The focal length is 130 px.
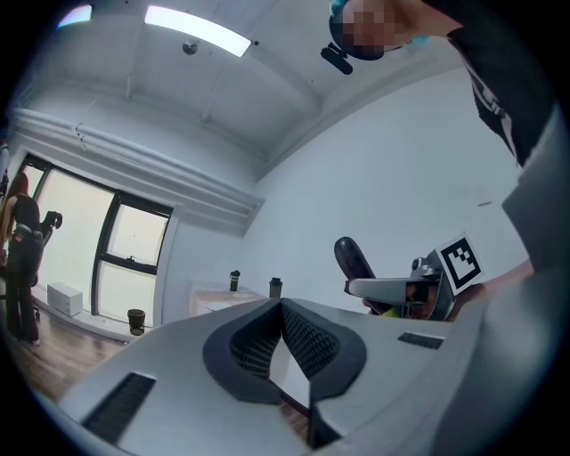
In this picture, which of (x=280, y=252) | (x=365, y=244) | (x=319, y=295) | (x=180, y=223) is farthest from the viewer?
(x=180, y=223)

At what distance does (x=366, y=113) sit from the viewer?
0.84 m

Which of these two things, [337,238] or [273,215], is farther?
[273,215]

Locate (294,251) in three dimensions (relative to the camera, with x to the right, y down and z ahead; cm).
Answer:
(7.5, 20.2, 110.1)

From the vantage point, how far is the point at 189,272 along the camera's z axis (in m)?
1.46

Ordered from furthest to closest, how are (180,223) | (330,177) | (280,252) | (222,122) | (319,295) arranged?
(222,122) > (180,223) > (280,252) > (330,177) > (319,295)

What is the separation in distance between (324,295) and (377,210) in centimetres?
60.4

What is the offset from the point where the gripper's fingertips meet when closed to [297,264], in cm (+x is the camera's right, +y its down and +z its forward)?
(9.1, 23.7, 92.2)

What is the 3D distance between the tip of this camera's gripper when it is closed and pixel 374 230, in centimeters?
72.8

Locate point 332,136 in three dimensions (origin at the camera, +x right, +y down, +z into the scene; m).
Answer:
(0.448, -0.860, 1.092)

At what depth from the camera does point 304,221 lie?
1.10 m

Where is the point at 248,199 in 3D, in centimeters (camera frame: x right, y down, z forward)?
(-52.0, -38.3, 181.5)

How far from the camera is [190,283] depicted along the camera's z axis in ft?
4.63

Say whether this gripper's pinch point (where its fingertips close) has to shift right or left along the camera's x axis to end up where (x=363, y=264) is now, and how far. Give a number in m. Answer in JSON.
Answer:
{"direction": "right", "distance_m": 0.111}

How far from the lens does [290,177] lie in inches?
56.91

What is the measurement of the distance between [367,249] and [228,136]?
259.1 cm

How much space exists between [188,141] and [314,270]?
93.33 inches

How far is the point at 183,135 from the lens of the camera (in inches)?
58.15

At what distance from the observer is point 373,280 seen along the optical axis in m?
0.14

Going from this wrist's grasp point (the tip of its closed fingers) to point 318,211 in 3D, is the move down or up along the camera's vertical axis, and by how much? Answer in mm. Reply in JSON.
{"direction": "up", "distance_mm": 176}

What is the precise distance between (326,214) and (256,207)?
1.26 meters

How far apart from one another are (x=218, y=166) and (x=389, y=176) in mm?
2116

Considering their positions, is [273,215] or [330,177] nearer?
[330,177]

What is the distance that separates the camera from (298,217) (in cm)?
116.8

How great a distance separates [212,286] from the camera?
4.311 feet

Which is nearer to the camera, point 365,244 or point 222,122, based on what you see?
point 365,244

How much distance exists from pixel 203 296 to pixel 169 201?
1356 millimetres
